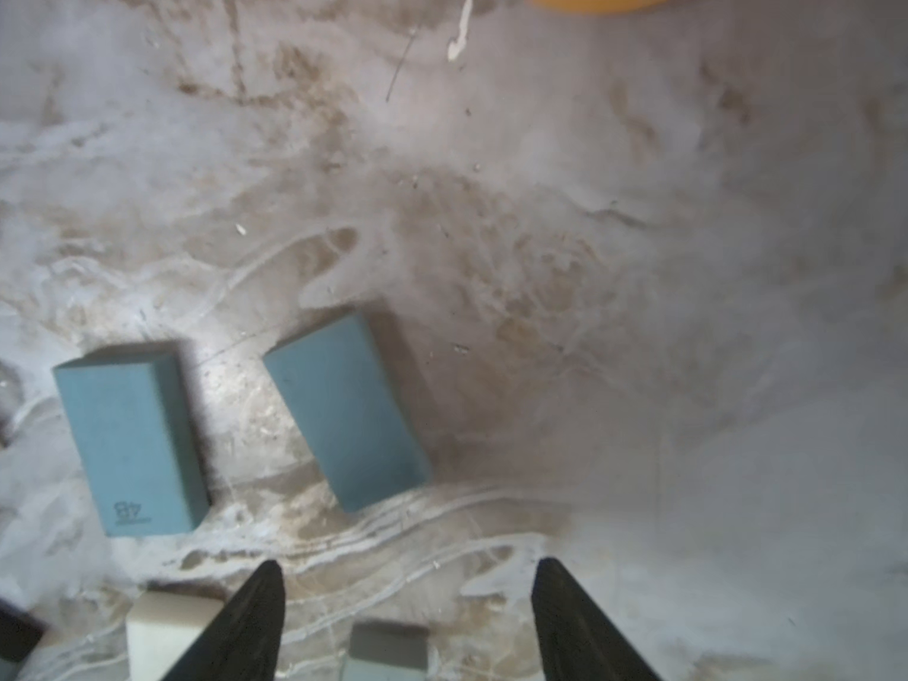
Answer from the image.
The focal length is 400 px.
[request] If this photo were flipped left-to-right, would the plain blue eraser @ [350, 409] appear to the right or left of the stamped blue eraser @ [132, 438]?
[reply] Left
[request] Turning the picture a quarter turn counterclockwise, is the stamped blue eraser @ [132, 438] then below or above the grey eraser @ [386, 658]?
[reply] Below
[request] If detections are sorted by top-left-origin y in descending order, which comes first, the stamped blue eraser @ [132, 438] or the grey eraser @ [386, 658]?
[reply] The grey eraser
